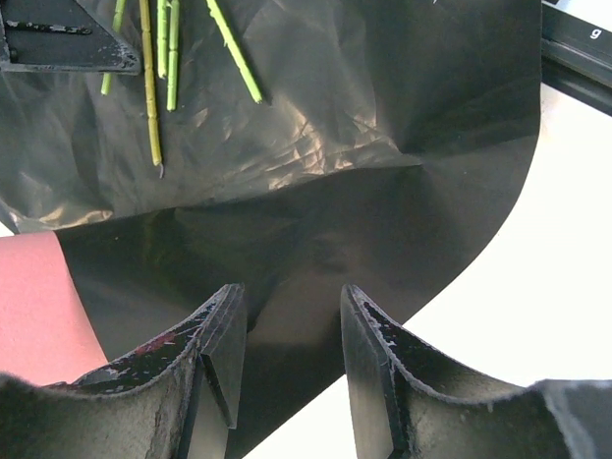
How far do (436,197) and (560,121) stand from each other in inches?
2.52

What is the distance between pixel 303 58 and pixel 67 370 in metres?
0.194

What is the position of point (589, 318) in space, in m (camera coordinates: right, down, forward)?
(0.129, 0.041, 0.192)

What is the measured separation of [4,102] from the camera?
0.313m

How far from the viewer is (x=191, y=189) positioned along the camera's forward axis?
0.277 m

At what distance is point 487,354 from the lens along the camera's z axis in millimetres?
211

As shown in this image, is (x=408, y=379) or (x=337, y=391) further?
(x=337, y=391)

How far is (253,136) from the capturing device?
257mm

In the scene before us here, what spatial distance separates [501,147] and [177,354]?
157 mm

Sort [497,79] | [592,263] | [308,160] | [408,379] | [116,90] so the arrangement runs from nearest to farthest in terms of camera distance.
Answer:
[408,379], [497,79], [592,263], [308,160], [116,90]

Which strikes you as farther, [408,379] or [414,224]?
[414,224]

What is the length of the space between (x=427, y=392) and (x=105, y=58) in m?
0.285

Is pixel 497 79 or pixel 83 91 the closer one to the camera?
pixel 497 79

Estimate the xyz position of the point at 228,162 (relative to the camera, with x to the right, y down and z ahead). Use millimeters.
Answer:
(-49, -42, 265)

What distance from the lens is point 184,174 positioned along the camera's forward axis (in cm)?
28.0

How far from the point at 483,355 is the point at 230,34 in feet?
0.750

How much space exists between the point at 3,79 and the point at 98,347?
253 millimetres

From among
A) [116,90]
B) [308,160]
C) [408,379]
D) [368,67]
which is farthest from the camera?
[116,90]

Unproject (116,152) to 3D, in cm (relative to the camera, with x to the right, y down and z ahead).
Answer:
(-13.7, -5.5, 30.5)

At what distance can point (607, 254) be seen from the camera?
7.38 inches

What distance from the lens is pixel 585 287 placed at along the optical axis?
19.2cm

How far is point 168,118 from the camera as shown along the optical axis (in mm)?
284

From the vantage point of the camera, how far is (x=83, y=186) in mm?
314
